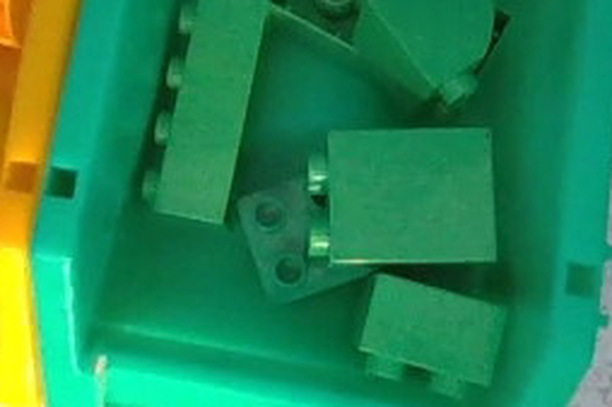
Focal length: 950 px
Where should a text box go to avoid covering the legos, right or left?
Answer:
left
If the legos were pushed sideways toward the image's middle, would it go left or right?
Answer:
left
